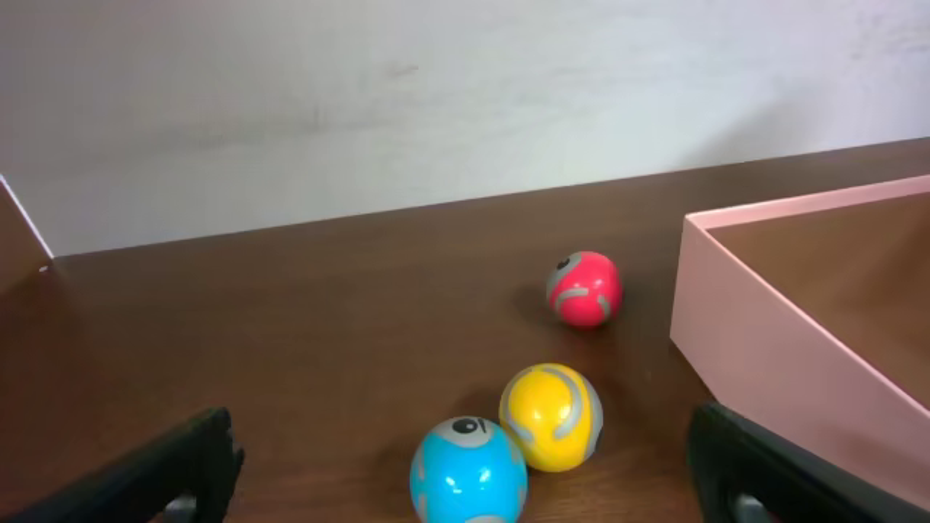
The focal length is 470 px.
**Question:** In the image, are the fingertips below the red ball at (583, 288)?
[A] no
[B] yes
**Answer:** B

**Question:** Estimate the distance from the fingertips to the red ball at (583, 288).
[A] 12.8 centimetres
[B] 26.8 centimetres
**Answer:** B

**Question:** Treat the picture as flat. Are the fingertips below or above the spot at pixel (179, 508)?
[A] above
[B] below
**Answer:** A

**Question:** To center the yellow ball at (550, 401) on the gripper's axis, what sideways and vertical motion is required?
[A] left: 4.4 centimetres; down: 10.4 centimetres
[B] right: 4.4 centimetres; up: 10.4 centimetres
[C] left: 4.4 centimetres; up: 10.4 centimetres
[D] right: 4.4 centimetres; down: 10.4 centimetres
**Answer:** D

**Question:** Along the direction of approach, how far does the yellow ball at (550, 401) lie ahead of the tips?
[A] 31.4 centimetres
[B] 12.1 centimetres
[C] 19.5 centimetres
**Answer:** B

